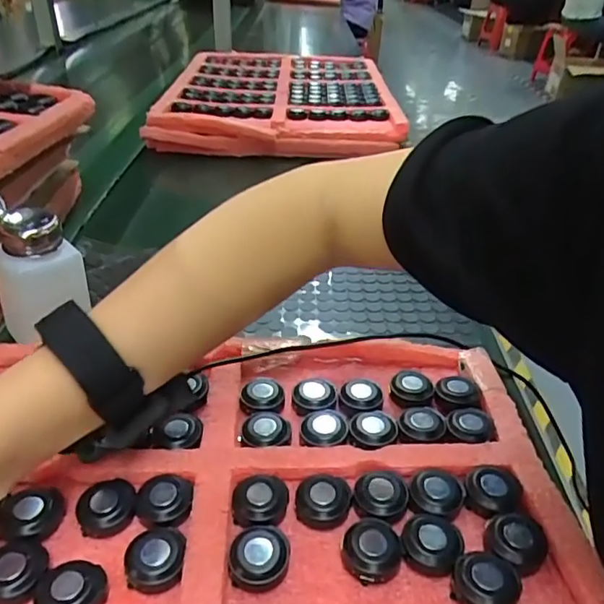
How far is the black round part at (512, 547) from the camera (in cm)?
27.9
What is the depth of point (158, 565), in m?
0.262
